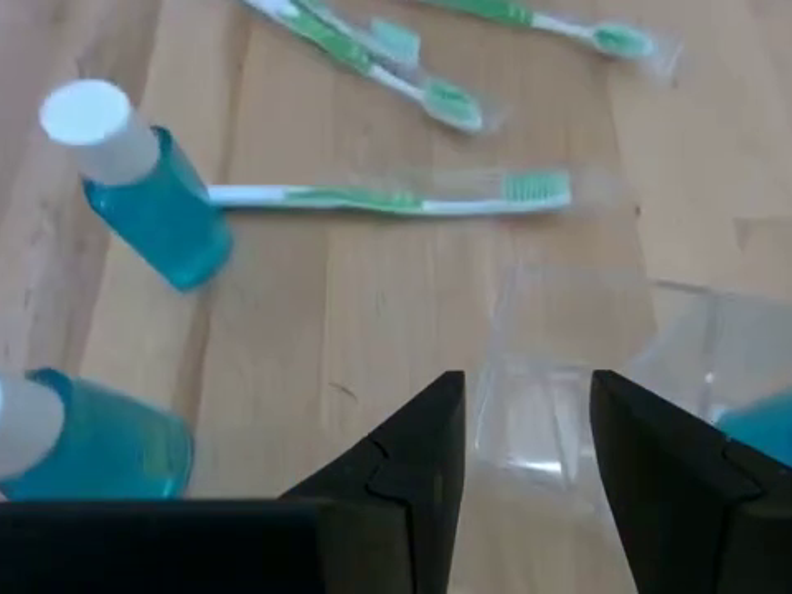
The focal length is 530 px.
**To remove the small blue bottle at column 146, row 188 from the shot by discarding one half, right or left, which half goes?**
left

**Pushing the small blue bottle at column 146, row 188 away from the toothbrush at column 449, row 104: left or right, camera view?**
left

**In a depth map coloured red for near and blue for far, would the toothbrush at column 449, row 104 be bluer than the white cap at column 94, row 124?**
yes

**Does the small blue bottle at column 146, row 188 fail to be farther from the camera than the toothbrush at column 449, row 104?**
yes

**Where would the white cap at column 94, row 124 land, top or bottom, once the image is given a quarter-turn clockwise?**
top

**Tallying items from right to left across the image, does the toothbrush at column 449, row 104 get tallied before the white cap at column 94, row 124?**
yes

